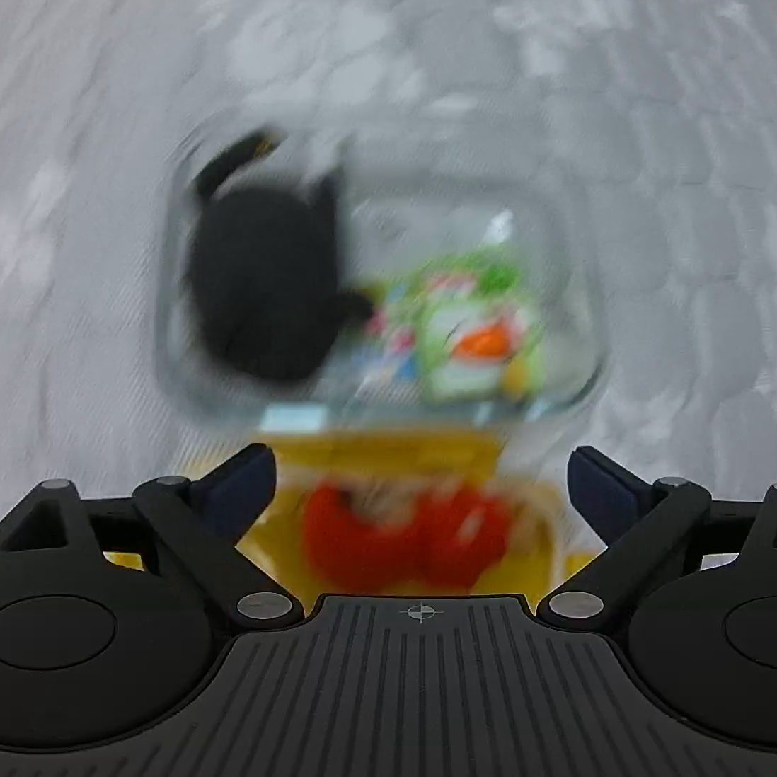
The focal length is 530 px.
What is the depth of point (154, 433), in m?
0.21
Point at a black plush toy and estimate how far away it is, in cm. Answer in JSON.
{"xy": [263, 270], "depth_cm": 18.7}
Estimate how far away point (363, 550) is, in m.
0.18
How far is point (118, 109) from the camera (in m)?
0.26
